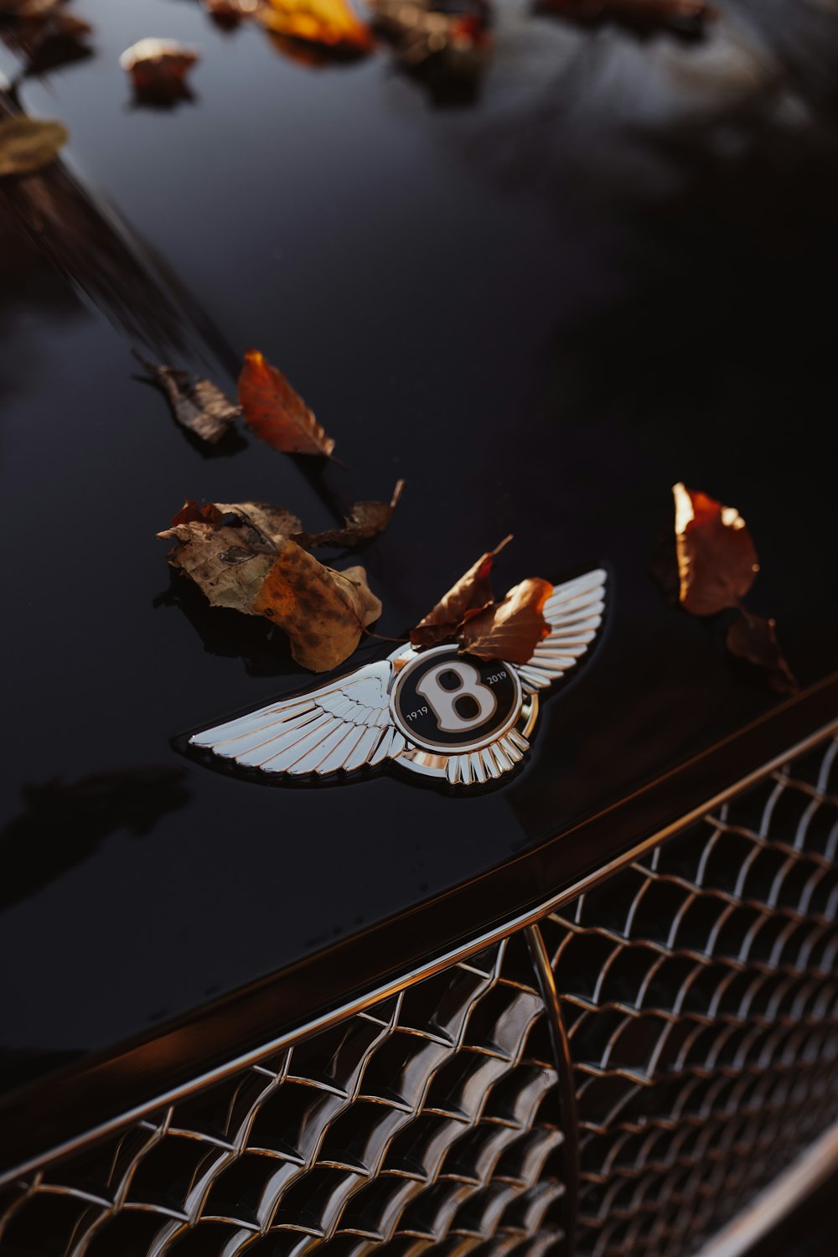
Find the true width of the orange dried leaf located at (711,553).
0.038 m
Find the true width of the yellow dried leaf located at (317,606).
0.044 m
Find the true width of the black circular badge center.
0.056 m
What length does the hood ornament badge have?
0.180 m
